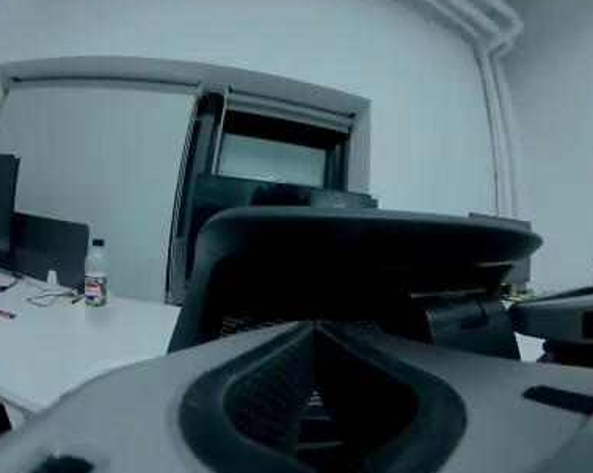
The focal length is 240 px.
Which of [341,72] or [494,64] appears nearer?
[341,72]

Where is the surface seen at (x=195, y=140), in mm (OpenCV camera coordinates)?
(-519, -477, 1089)

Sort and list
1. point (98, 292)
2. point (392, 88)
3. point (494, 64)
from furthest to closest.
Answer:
point (494, 64) → point (392, 88) → point (98, 292)

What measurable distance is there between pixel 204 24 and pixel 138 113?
1.803 feet

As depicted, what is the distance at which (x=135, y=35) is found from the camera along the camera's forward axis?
0.777 m

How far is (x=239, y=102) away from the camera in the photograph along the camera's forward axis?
108.1 centimetres

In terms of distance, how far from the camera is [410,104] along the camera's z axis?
112.3cm

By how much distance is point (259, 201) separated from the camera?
0.716 metres

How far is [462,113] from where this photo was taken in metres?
1.234

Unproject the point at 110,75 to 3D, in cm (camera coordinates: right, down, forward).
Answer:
(-98.2, -79.2, 88.2)

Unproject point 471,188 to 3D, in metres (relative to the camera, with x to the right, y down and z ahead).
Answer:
(1.090, -0.276, 1.236)

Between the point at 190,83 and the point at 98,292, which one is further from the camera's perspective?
the point at 190,83

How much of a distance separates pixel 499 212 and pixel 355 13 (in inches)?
64.54

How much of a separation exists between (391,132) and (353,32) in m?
0.665

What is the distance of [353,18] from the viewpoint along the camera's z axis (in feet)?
3.423

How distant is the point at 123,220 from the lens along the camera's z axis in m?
0.950

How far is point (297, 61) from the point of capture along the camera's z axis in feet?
3.173

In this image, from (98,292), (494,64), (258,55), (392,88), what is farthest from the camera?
(494,64)

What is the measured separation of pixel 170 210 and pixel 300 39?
1069 millimetres

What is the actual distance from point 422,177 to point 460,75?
0.997 m

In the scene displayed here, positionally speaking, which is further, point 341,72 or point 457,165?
point 457,165

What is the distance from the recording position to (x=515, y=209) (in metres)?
1.276

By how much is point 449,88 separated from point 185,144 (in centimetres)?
166.1
